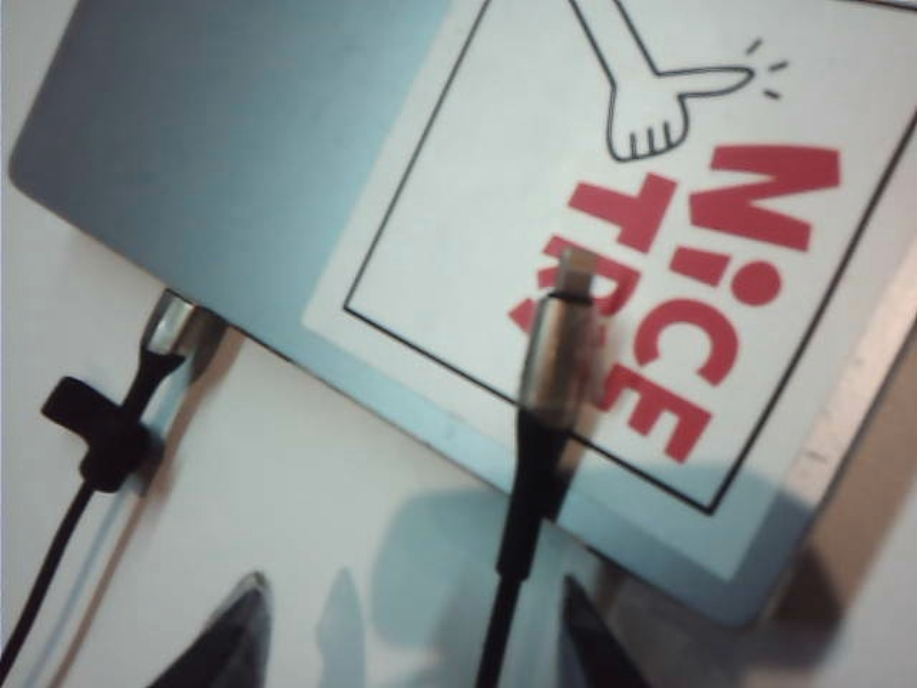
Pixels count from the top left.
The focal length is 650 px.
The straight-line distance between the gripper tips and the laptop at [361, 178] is 0.081 m.
